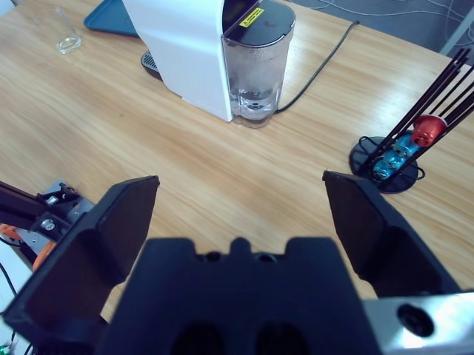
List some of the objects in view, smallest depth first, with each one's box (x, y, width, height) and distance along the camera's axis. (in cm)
- red coffee capsule: [411, 115, 36, 32]; 25.1 cm
- blue coffee capsule: [393, 132, 28, 26]; 28.3 cm
- white coffee machine: [124, 0, 171, 126]; 31.2 cm
- blue coffee capsule: [383, 149, 24, 22]; 31.3 cm
- blue coffee capsule: [373, 159, 21, 21]; 33.9 cm
- black capsule holder: [349, 49, 125, 145]; 38.4 cm
- blue tray: [84, 0, 54, 37]; 60.2 cm
- clear glass cup: [35, 6, 47, 48]; 61.1 cm

